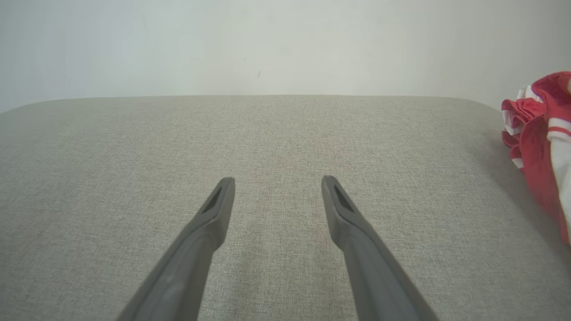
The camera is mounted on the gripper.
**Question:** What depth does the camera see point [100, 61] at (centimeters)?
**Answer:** 57.7 centimeters.

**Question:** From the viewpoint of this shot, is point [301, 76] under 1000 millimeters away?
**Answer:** Yes.

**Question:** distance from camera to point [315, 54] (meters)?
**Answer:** 0.533 meters.

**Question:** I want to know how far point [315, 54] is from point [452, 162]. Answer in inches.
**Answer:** 16.7 inches.

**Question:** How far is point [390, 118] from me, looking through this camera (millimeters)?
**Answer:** 316 millimeters.

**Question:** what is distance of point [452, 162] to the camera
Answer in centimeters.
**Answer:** 23.7 centimeters.

